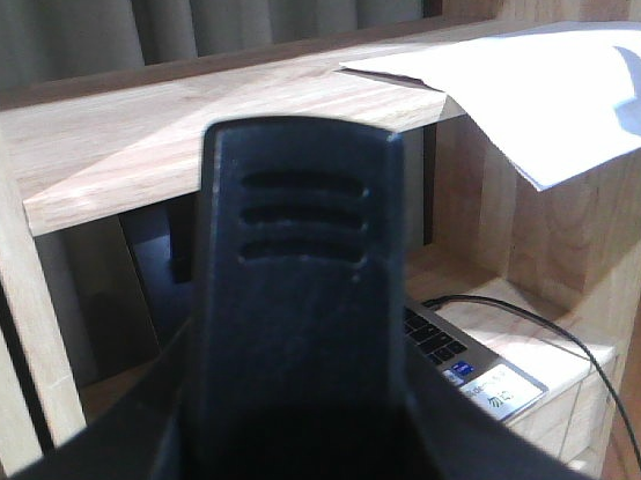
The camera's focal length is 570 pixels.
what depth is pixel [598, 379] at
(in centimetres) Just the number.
66.7

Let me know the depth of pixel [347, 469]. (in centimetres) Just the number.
8.4

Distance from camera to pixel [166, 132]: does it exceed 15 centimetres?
yes

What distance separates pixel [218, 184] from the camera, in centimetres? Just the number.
8.4

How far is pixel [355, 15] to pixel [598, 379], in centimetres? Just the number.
53.6

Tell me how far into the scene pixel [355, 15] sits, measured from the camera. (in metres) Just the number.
0.762

